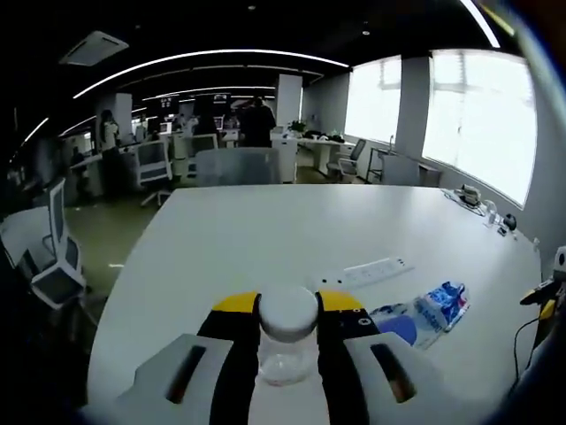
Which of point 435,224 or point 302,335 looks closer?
point 302,335

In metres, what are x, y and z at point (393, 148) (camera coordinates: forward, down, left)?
(2.734, -1.071, -1.801)

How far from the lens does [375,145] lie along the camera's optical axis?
3.160 meters

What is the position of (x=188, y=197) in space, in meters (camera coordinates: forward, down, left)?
(0.668, -0.051, 0.395)

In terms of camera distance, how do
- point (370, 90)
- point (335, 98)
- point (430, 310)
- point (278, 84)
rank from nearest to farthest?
1. point (430, 310)
2. point (370, 90)
3. point (335, 98)
4. point (278, 84)

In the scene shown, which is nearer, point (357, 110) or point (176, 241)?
point (176, 241)

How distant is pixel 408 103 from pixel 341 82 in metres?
2.364

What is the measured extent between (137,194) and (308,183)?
308.0cm

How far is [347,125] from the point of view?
13.108 ft

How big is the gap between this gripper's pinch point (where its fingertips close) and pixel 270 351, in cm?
18.7

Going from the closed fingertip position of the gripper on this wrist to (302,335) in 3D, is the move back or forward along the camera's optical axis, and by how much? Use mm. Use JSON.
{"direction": "back", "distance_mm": 41}

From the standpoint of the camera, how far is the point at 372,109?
10.189 ft

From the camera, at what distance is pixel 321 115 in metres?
5.023

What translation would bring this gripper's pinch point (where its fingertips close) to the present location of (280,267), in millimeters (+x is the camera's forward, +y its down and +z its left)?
(267, 73, 14)

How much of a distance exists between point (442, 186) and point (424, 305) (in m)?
2.481

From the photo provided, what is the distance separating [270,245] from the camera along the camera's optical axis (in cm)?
45.7

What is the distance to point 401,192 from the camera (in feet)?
3.049

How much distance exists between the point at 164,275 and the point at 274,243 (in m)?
0.279

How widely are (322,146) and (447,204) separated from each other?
321.0 centimetres

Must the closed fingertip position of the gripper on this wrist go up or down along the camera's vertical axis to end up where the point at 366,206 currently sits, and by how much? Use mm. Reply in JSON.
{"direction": "up", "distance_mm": 66}

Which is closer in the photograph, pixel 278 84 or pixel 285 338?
pixel 285 338

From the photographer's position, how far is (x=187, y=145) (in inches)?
78.26

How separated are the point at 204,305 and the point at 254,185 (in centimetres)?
62.0

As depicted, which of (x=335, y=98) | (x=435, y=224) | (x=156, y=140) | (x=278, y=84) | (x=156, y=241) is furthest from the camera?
(x=278, y=84)

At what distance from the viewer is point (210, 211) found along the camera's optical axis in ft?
1.935

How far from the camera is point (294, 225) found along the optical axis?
0.551 metres

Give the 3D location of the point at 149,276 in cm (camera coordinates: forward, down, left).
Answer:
(30.6, 14.4, 30.5)
